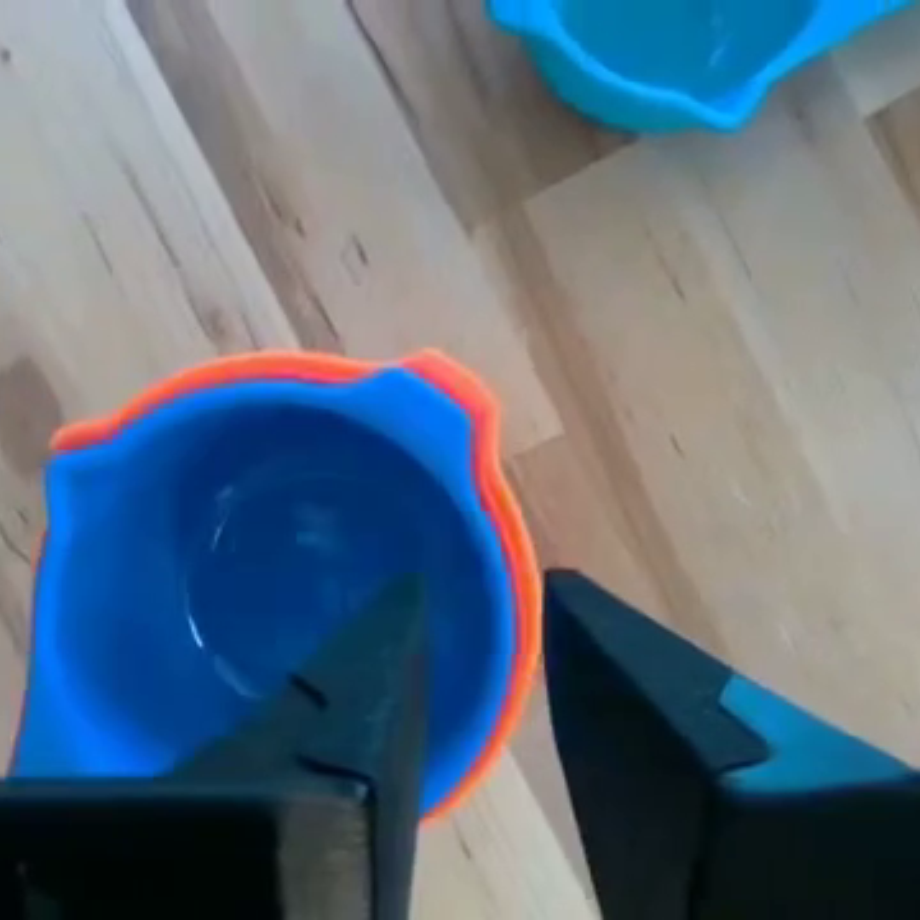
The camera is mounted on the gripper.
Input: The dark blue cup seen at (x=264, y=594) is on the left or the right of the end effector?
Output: left
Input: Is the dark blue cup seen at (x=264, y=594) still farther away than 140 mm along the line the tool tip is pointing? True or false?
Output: False
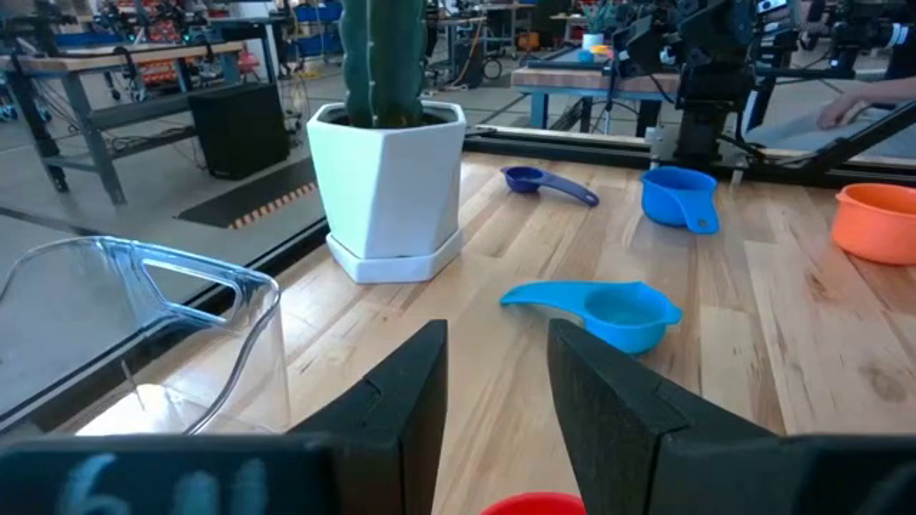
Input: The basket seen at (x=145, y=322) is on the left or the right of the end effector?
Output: left
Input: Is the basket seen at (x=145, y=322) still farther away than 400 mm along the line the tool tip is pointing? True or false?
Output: False
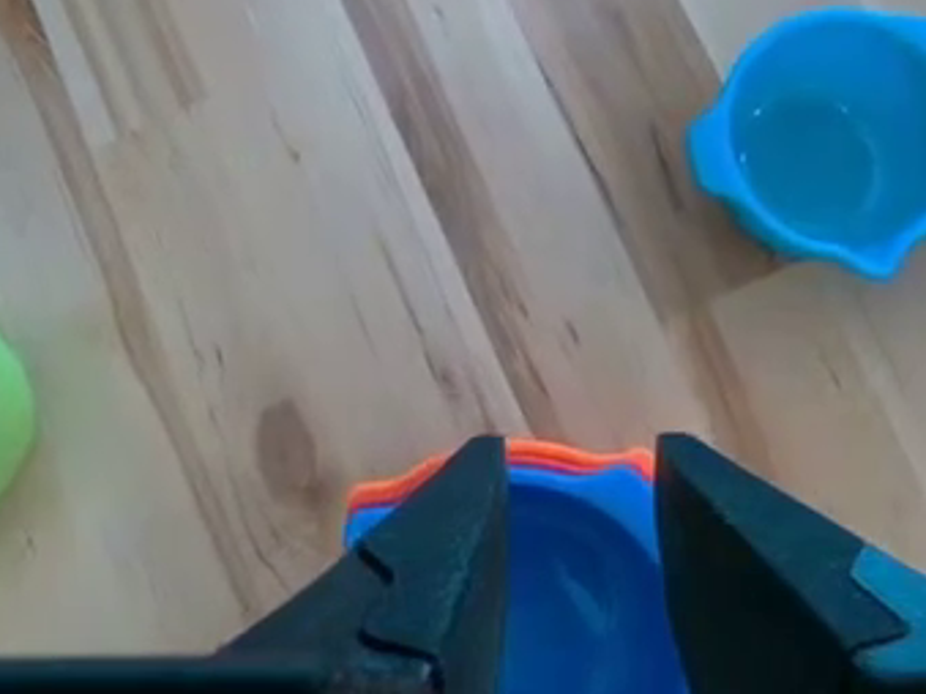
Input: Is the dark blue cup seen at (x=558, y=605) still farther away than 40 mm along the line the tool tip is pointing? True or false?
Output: True
